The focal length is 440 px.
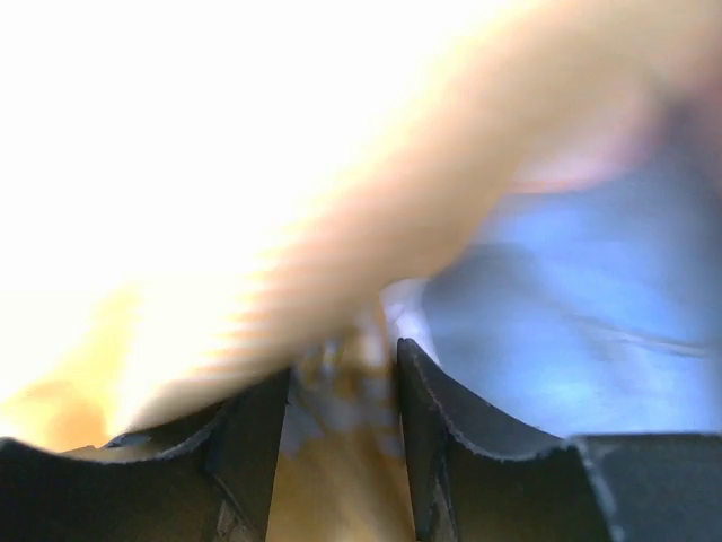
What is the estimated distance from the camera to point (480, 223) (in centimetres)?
15.0

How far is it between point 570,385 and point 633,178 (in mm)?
78

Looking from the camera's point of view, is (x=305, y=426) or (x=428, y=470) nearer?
(x=428, y=470)

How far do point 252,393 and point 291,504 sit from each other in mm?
40

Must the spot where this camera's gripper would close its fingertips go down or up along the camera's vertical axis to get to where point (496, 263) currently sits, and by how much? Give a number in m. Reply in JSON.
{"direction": "up", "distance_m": 0.028}

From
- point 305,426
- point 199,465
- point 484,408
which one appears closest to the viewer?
point 199,465

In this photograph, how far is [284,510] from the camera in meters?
0.116

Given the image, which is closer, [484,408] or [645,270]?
[484,408]

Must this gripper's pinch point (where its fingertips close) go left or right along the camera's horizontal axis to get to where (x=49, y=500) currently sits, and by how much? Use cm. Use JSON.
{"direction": "left", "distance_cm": 1.9}

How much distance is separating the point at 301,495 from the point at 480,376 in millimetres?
63

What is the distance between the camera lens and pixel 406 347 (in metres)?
0.131

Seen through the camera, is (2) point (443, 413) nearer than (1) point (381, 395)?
Yes

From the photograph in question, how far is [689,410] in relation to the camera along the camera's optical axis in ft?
0.443

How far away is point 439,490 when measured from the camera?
0.218 ft

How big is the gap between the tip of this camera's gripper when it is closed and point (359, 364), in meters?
0.016

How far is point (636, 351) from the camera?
14.2cm

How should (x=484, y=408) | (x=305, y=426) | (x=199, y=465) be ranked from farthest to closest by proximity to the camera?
(x=305, y=426)
(x=484, y=408)
(x=199, y=465)

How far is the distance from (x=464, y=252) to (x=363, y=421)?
6.4 centimetres

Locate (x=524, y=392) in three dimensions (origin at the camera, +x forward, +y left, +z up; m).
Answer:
(0.136, -0.048, -0.036)

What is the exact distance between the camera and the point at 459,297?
0.475 ft

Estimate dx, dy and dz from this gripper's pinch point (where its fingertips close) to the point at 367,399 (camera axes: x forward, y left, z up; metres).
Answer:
(-0.017, -0.008, -0.013)

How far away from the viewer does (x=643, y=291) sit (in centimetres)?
14.6

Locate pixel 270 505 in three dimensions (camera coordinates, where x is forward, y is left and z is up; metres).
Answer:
(0.109, 0.025, -0.058)

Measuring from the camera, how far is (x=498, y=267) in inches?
5.83

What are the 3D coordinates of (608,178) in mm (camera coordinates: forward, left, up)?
(156, -86, 34)

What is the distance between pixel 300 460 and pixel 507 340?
0.240 feet

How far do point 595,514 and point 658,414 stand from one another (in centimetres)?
12.9
